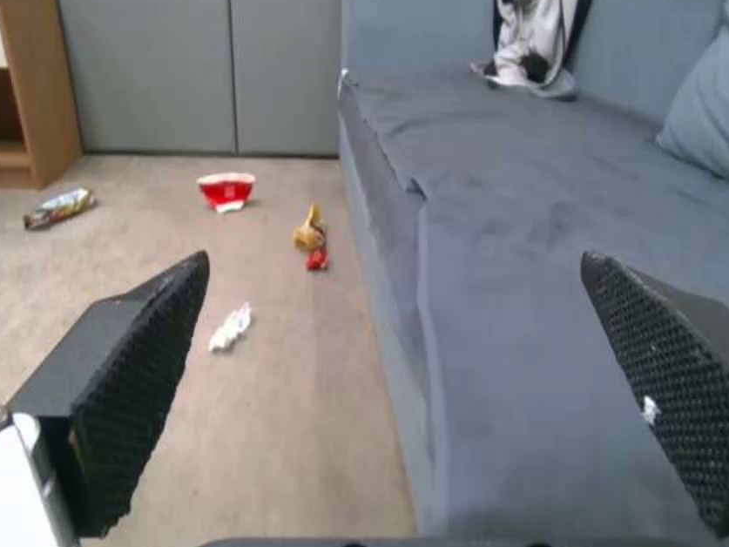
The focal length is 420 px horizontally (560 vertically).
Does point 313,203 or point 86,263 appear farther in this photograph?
point 313,203

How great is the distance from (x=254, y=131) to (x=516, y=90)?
3.298 feet

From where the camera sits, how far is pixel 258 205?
4.433 ft

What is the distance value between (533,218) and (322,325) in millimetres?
547

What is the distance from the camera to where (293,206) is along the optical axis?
1.378 m

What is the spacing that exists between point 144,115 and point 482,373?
67.64 inches

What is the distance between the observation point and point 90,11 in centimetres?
145.6

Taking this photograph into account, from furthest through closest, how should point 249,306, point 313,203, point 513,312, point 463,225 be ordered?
point 313,203, point 249,306, point 463,225, point 513,312

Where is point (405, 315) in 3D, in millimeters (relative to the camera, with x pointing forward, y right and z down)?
(369, 35, 27)

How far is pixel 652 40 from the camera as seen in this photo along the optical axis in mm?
973

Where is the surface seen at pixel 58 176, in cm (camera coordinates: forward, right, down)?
(141.8, -104.8, -25.0)

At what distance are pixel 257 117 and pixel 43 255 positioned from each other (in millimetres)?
861

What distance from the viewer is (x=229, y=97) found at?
163.2 cm

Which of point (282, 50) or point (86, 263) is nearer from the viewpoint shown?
point (86, 263)

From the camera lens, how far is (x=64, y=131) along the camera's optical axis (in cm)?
143.2

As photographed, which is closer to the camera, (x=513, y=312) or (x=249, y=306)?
(x=513, y=312)

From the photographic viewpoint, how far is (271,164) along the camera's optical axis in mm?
1684

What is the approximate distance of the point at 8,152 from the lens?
1.360m

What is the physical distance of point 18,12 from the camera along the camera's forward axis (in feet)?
3.887

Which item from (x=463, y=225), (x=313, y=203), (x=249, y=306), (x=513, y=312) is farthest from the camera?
(x=313, y=203)

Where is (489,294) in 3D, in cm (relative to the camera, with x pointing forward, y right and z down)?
(32.2, 9.4, 1.2)

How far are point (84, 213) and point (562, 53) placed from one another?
140.9 centimetres

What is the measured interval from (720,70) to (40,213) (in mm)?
1588
